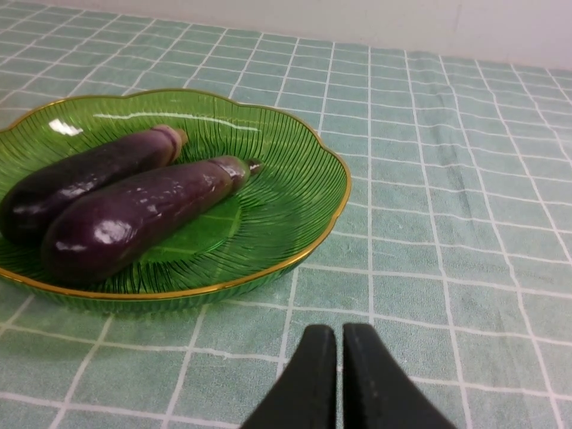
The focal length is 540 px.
Prompt: I'd like to know which is nearer the camera: the spot at (41, 75) or the spot at (130, 322).
Response: The spot at (130, 322)

Prompt: Give the depth of the spot at (495, 37) relative to the camera. Answer in centimetres.
Response: 70.1 cm

Prompt: Determine whether the spot at (85, 256) is positioned farther from the camera than the spot at (292, 75). (yes/no)
Response: No

Prompt: the spot at (188, 159) or the spot at (534, 363) nearer to camera
Response: The spot at (534, 363)

Prompt: how far is the spot at (41, 75) from the spot at (534, 363) in real life
Answer in centimetres.
Response: 52.1 cm

Prompt: Length of the straight line joining the spot at (188, 159) and the spot at (85, 256)? Answer in centimetres.
Response: 17.1 cm

Prompt: Distance of the spot at (495, 37) relative to the spot at (130, 322)? Answer in centimetres.
Response: 61.3 cm

